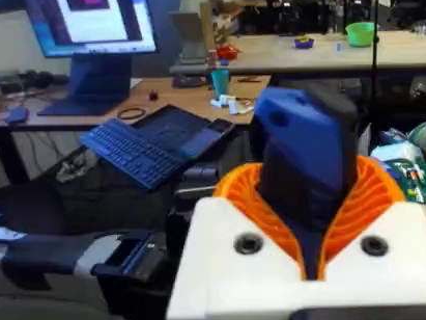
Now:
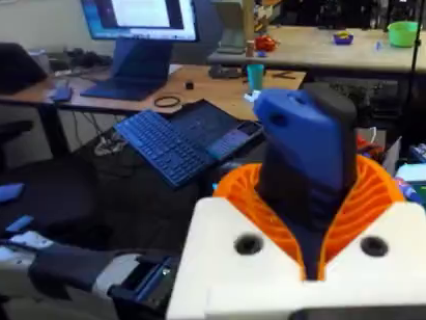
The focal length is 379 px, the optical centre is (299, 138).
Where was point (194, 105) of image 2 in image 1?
[160, 112]
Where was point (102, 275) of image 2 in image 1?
[83, 257]
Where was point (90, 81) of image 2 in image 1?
[47, 101]
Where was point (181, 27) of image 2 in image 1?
[140, 38]
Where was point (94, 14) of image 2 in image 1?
[46, 31]
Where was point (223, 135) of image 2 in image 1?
[193, 135]
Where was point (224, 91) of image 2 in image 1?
[189, 99]
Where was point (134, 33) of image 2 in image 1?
[90, 49]
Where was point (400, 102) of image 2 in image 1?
[365, 98]
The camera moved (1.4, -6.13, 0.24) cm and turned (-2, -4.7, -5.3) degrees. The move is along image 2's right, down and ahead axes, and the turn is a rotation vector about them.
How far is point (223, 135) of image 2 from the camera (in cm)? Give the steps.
Same point in image 1: (193, 135)
Lens distortion: small
Without the rotation = (193, 135) rotated by (2, 4.7, 5.3) degrees = (227, 114)
Disparity in y = 114 - 135 = -21 px
Pixels from centre = 114 - 138 = -24 px
Depth = (focal length * move down - pixels from centre * move ahead) / disparity = (379 * (-6.13) - (-24) * 0.24) / (-21) = (-2323.27 - (-5.76)) / (-21) = -2317.51 / (-21) = 110.4 cm
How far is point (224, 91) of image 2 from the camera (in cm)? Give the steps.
Same point in image 1: (189, 99)
Lens distortion: small
Without the rotation = (189, 99) rotated by (2, 4.7, 5.3) degrees = (226, 78)
Disparity in y = 78 - 91 = -13 px
Pixels from centre = 78 - 138 = -60 px
Depth = (focal length * move down - pixels from centre * move ahead) / disparity = (379 * (-6.13) - (-60) * 0.24) / (-13) = (-2323.27 - (-14.4)) / (-13) = -2308.87 / (-13) = 177.6 cm
